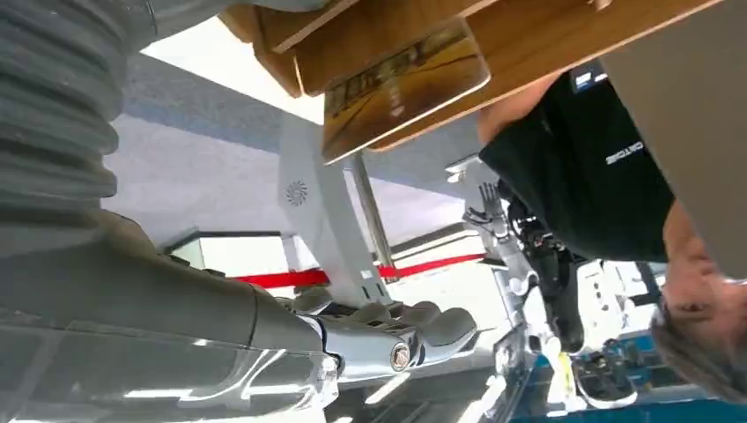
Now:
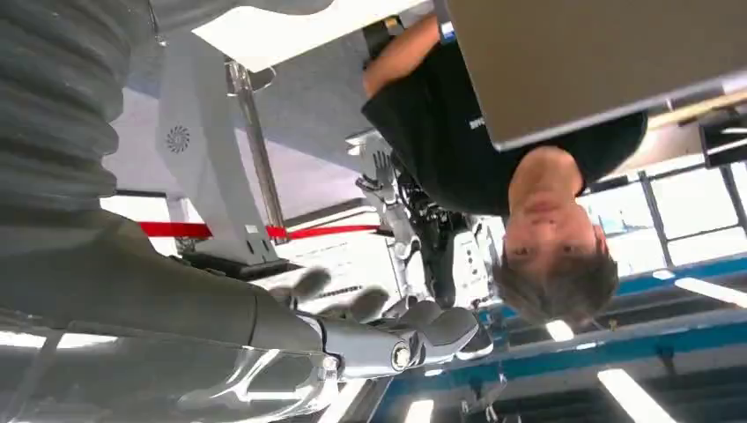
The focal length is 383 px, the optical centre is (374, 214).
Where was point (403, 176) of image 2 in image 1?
[513, 207]
